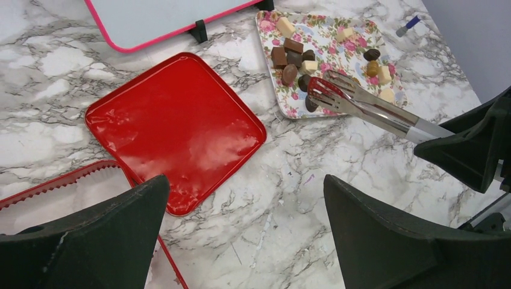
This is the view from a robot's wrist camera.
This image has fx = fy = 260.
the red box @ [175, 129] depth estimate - 35.8 centimetres
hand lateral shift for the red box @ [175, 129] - left by 10.5 centimetres
